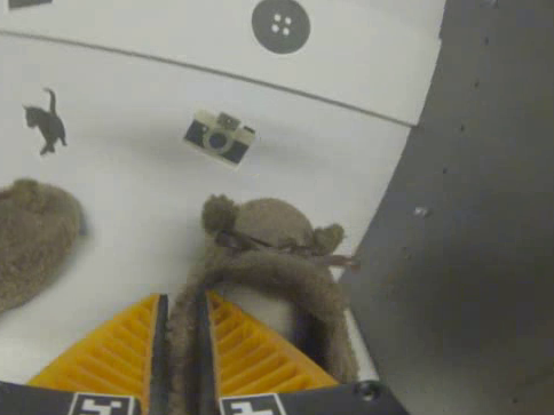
[INFO] the surface at (x=325, y=388) ↔ the surface at (x=234, y=184) distance: 18.3 cm
[INFO] depth of the surface at (x=15, y=4): 15.3 cm
[INFO] greater camera distance (the surface at (x=480, y=230), the surface at (x=325, y=388)): the surface at (x=480, y=230)
[INFO] distance from the surface at (x=232, y=340) to the surface at (x=480, y=230): 14.5 cm
[INFO] farther-by the surface at (x=234, y=184) vs the surface at (x=232, y=340): 12.7 cm
[INFO] the surface at (x=377, y=80) camera range: 22.1 cm
[INFO] depth of the surface at (x=120, y=143): 21.6 cm
[INFO] the surface at (x=15, y=4) → the surface at (x=377, y=80) length: 24.5 cm
